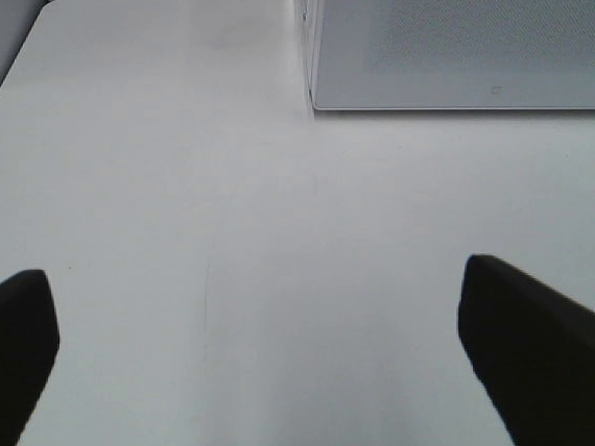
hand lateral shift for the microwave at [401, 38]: right 0.131 m
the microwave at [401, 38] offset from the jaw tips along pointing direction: 0.375 m
